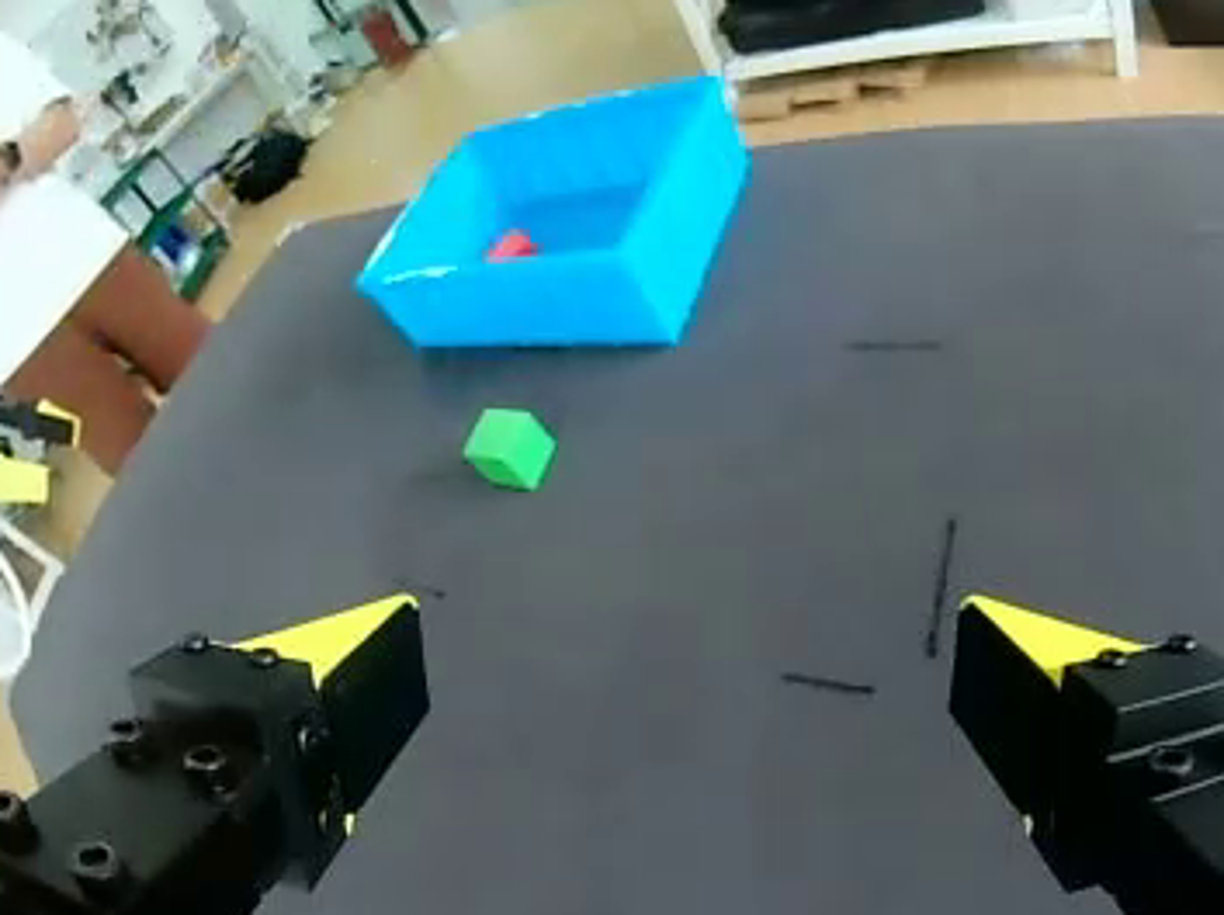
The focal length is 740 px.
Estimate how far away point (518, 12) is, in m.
3.635
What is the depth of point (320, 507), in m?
0.433
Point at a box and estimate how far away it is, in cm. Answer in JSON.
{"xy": [549, 306], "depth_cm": 40.5}
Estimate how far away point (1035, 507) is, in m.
0.266
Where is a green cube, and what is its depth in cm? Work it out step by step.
Pixel: (514, 448)
Edge pixels: (473, 430), (548, 468)
Span in the image = √((548 - 473)² + (468 - 430)²) = 84 px
Real span ≈ 4.4 cm
Distance = focal length · real span / span in the image = 740 · 4.4 / 84 = 38.8 cm
